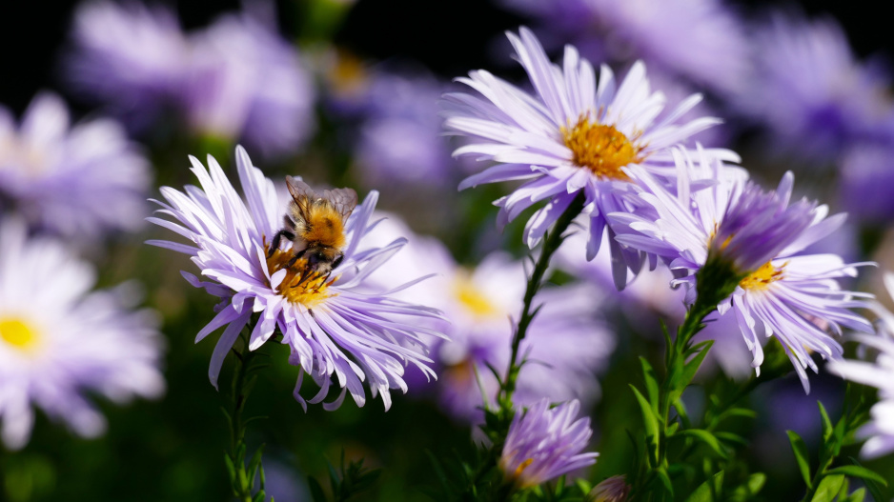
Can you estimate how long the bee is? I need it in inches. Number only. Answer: 0.5
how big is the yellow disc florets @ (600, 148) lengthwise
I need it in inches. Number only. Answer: 0.5
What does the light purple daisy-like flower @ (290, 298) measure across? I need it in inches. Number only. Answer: 1.7
